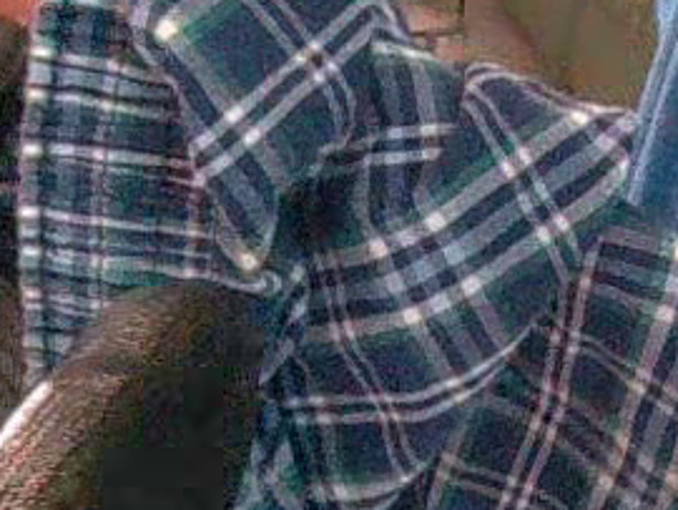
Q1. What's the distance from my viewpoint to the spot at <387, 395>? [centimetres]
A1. about 15.2 cm

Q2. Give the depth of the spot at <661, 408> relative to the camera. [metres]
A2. about 0.164 m

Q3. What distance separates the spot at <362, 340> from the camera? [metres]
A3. about 0.150 m

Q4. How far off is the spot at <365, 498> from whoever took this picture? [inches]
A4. about 6.3 in

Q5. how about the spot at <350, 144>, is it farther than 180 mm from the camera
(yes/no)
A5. no

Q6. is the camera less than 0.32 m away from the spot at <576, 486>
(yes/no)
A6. yes

